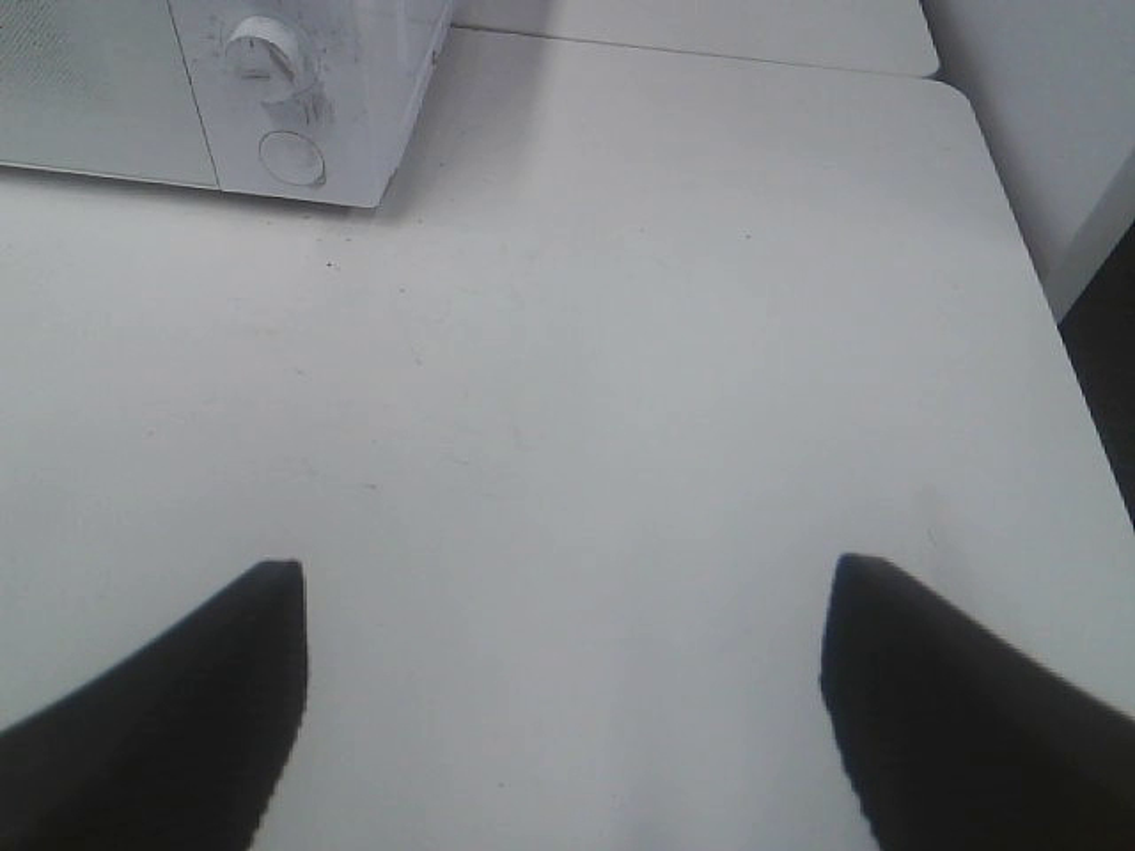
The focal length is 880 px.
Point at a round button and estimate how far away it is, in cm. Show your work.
Location: (289, 155)
Edges: (261, 158), (323, 158)
Size in pixels = 323 − 261 = 62 px
Real size ≈ 3.5 cm
Depth = focal length × real size ÷ size in pixels = 880 × 3.5 ÷ 62 = 49.7 cm
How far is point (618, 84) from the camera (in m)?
0.645
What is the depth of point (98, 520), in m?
0.388
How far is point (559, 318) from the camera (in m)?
0.486
